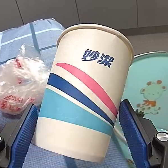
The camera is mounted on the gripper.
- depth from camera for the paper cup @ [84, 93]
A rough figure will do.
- 10 cm
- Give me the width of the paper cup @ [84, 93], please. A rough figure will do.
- 5 cm
